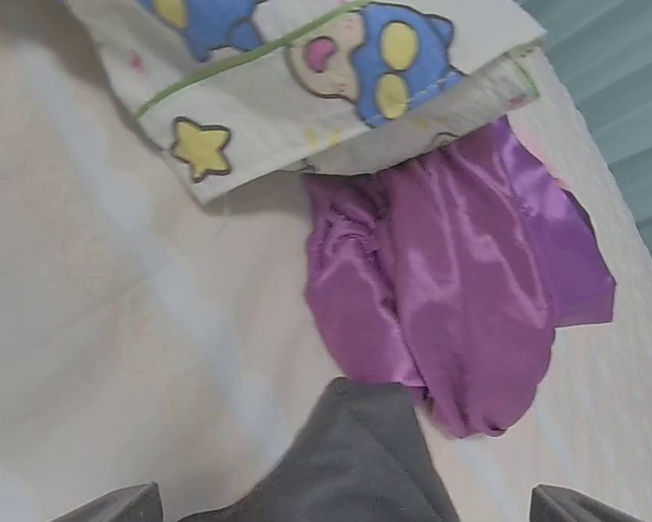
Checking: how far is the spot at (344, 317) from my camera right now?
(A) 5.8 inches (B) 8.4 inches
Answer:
A
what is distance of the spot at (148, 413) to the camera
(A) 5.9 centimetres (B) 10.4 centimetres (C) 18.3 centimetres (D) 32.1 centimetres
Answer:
B
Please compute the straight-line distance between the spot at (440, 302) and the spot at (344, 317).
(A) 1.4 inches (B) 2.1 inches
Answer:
A
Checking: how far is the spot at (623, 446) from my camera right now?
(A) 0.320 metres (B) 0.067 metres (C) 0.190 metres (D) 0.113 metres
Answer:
A
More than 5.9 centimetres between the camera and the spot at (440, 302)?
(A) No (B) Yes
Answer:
B
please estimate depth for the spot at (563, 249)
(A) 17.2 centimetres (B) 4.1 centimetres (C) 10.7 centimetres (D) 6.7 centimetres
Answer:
A
